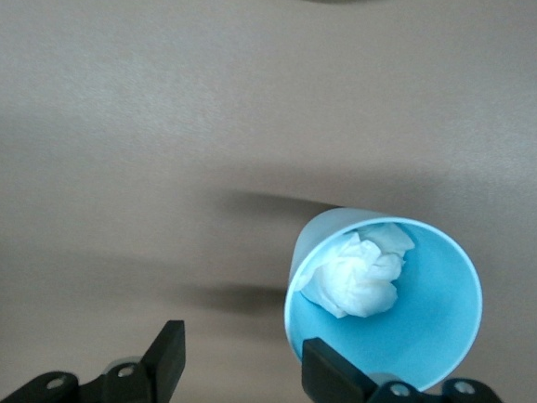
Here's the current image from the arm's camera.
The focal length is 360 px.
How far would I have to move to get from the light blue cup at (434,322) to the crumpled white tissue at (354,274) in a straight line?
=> about 1.7 inches
